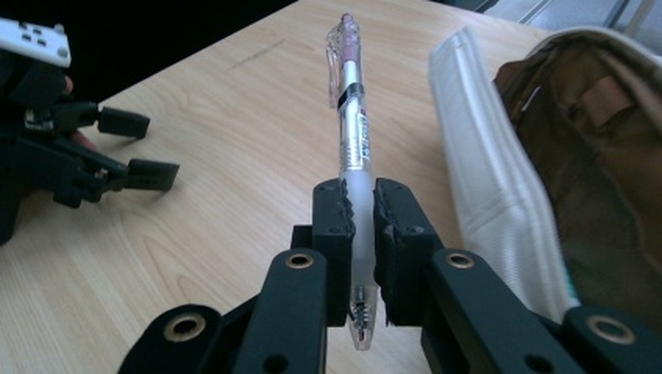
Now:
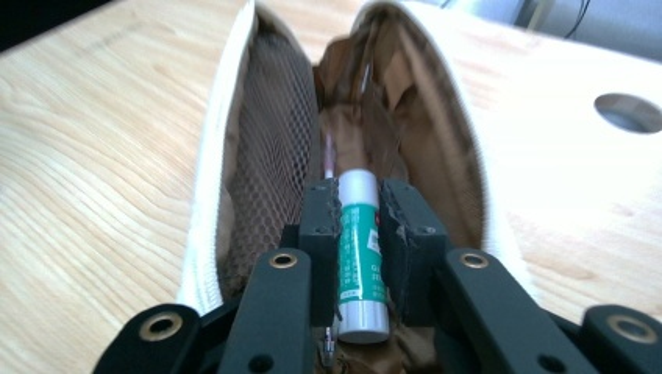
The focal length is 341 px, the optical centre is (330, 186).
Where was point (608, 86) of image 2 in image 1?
out of view
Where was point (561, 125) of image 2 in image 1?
out of view
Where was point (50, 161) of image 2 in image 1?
[231, 156]
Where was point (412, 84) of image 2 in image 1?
[633, 106]
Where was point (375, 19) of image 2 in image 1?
[558, 46]
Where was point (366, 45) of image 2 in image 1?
[539, 69]
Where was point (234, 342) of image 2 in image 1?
on the gripper
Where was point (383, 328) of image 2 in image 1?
hidden
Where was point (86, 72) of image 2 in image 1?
[244, 82]
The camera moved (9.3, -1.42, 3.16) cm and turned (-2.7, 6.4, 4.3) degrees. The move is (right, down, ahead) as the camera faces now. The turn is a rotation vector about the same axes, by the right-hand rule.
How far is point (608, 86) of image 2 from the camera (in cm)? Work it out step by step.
Match in image 1: out of view, so can't triangulate
Depth by eye ≈ 29.0 cm
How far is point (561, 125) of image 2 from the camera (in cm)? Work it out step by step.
Match in image 1: out of view, so can't triangulate
Depth by eye ≈ 26.4 cm
